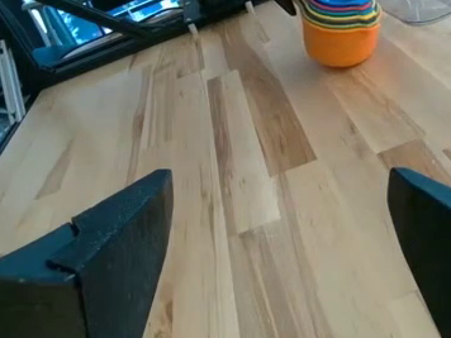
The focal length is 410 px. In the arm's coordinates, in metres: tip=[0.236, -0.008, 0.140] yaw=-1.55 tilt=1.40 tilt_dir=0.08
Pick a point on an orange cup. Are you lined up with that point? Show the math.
Orange cup: at (341, 48)
Going straight down, the gripper lands: below the picture
Offset right in the picture ≈ 0.057 m
Offset up in the picture ≈ 0.326 m
Picture right, in the arm's axes = (cos(yaw), sin(yaw)) = (cos(-1.55), sin(-1.55)) = (0.021, -1.000)
Picture up, in the arm's axes = (-sin(yaw), cos(yaw)) = (1.000, 0.021)
Move = offset right × picture right + offset up × picture up = 0.057 × (0.021, -1.000) + 0.326 × (1.000, 0.021) = (0.327, -0.050) m
New position = tip + move = (0.236, -0.008) + (0.327, -0.050) = (0.563, -0.058) m
Length of the move = √(0.327² + (-0.050)²) = 0.331 m
Lined up (within 0.02 m)? 0.331 ≥ 0.02, so no
